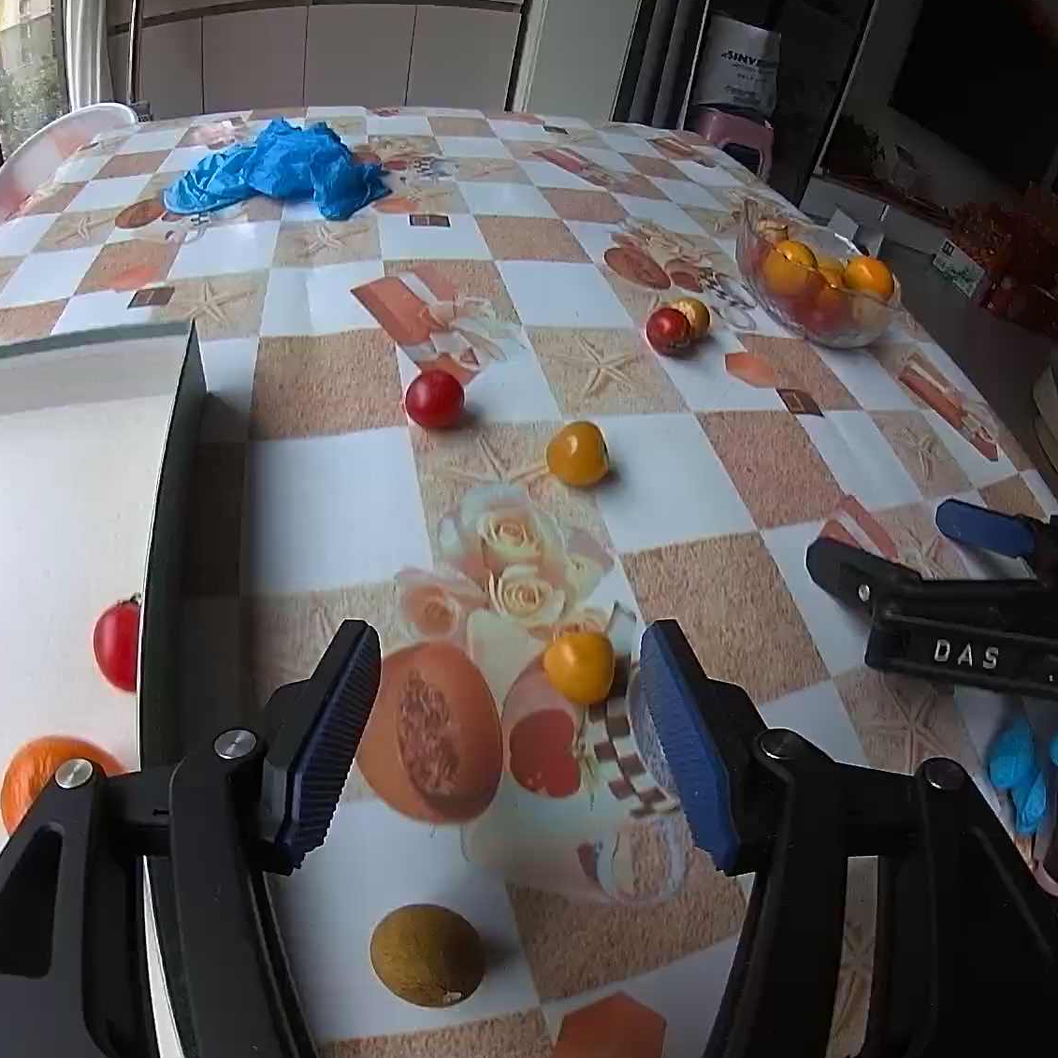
> I want a half-size crop that excludes the red tomato at (117,630). Which half do I discard, left or right?
[A] right
[B] left
[B] left
> From the camera's angle, does the red tomato at (117,630) head right if it's pushed away from the yellow fruit at (579,660)?
[A] no
[B] yes
[A] no
> Nudging the blue plastic bag at (294,162) so it sits nearer the image's vertical centre line means moving it which way, right or left?
[A] left
[B] right
[B] right
> If this photo were flipped top-to-bottom, on which side of centre would the blue plastic bag at (294,162) be: left or right?
[A] left
[B] right
[A] left
